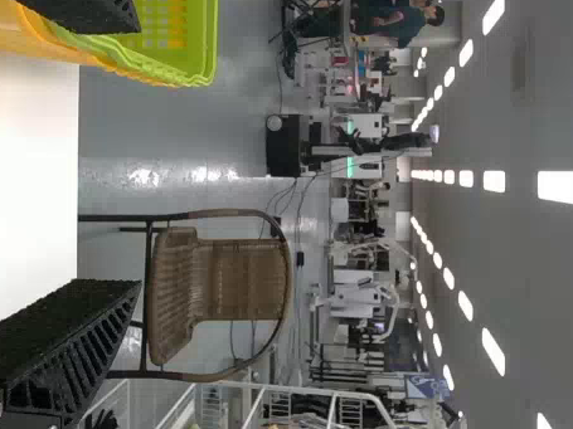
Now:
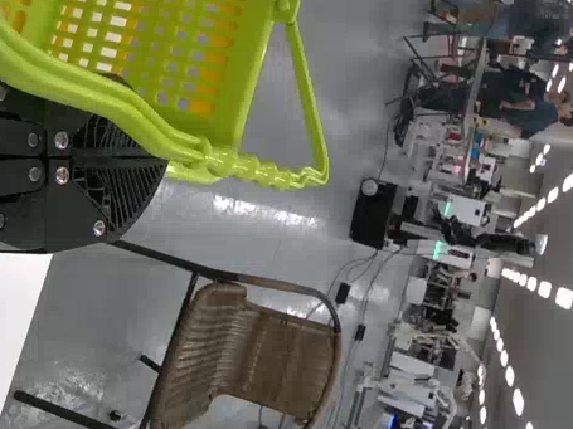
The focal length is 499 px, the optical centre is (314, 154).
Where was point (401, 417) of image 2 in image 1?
[354, 322]
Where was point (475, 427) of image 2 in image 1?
[419, 313]
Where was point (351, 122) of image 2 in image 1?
[242, 65]
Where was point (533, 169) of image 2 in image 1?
[416, 73]
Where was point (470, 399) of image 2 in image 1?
[409, 292]
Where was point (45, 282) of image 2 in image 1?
hidden
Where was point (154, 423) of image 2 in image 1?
[152, 353]
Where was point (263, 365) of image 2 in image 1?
[229, 288]
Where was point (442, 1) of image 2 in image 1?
out of view
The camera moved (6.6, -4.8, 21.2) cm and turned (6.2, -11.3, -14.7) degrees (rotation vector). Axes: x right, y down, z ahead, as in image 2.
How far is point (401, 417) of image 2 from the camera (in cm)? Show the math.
Match in image 1: (354, 322)
Lens distortion: small
Corrected for the turn = (354, 322) rotated by (-6.2, 11.3, 14.7) degrees = (404, 408)
Disparity in y = 408 - 417 = -9 px, too small to triangulate
Depth by eye ≈ 760.3 cm
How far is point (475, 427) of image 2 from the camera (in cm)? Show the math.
Match in image 1: (419, 313)
Lens distortion: small
Corrected for the turn = (419, 313) rotated by (-6.2, 11.3, 14.7) degrees = (477, 423)
Disparity in y = 423 - 427 = -4 px, too small to triangulate
Depth by eye ≈ 849.5 cm
